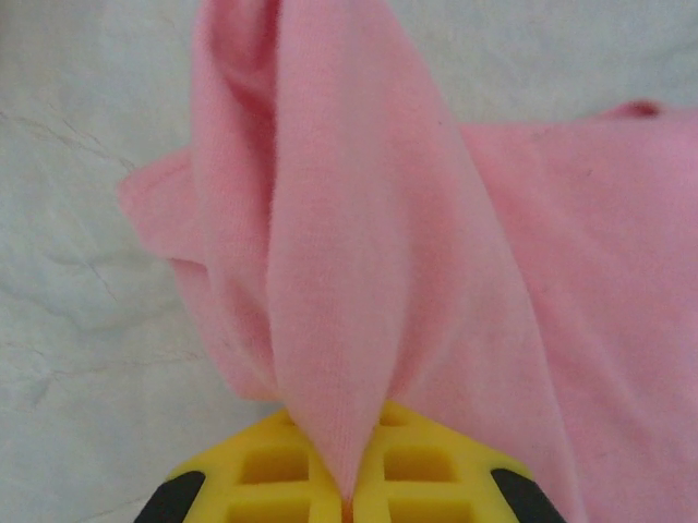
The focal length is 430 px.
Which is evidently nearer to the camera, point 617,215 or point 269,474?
point 269,474

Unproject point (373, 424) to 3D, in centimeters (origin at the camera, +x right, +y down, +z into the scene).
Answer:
(0.5, 2.8, 7.4)

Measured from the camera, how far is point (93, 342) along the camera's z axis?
15.5 cm

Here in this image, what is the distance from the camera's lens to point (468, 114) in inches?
6.70

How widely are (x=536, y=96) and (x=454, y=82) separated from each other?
0.034 m

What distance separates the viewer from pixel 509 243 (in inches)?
6.30

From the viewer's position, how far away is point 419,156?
0.446 ft

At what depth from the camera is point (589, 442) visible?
0.501 feet

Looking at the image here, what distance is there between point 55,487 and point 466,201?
0.567ft

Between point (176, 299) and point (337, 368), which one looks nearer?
point (337, 368)

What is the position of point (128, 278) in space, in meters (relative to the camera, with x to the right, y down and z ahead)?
(-0.080, 0.006, 0.159)

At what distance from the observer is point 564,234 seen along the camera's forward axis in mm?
163

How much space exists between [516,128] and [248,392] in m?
0.143

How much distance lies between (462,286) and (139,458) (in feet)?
0.417

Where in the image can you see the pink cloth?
(360, 251)

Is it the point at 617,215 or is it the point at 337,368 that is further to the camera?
the point at 617,215

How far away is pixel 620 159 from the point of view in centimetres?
16.6

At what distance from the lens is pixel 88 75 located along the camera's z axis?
0.553 ft
